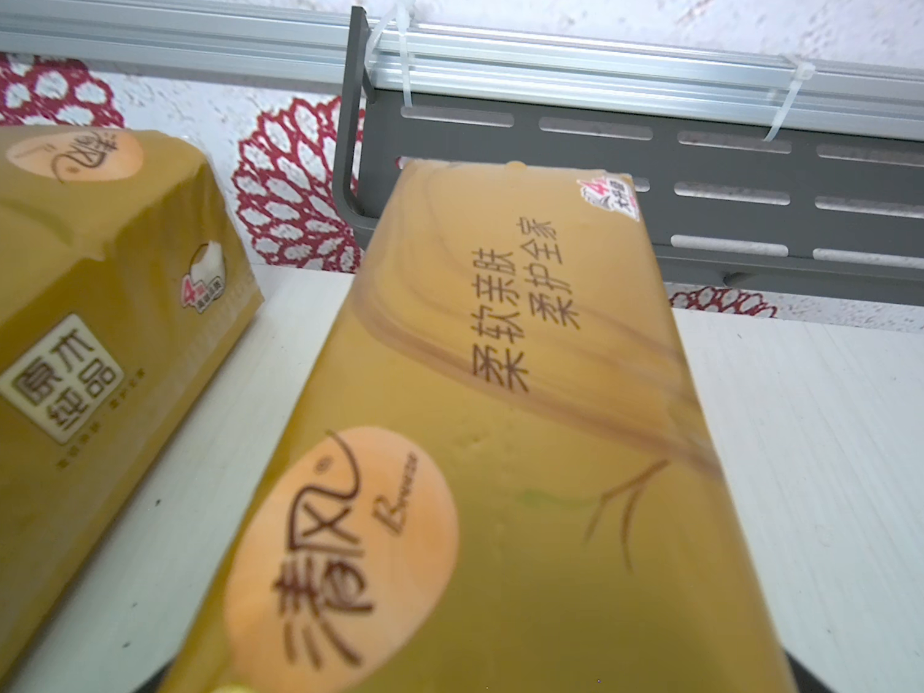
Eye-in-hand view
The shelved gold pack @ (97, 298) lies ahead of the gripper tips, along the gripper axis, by 2 in.
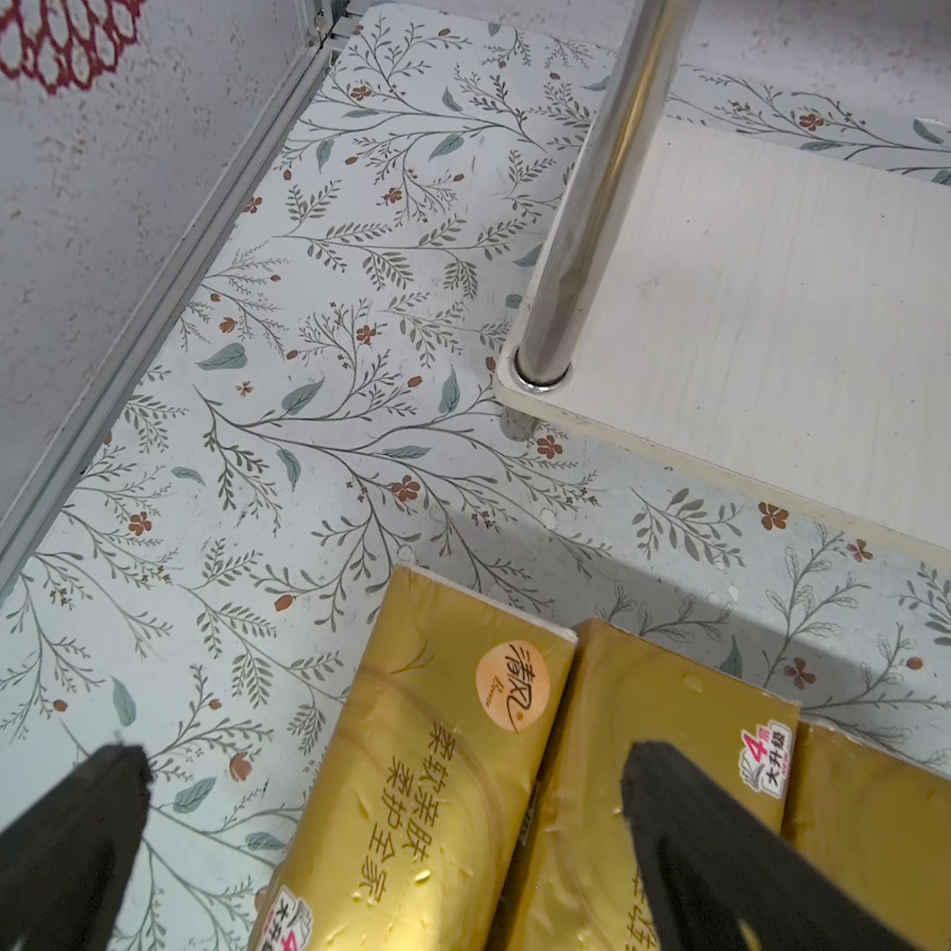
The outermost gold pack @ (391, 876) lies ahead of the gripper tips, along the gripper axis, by 2 in.
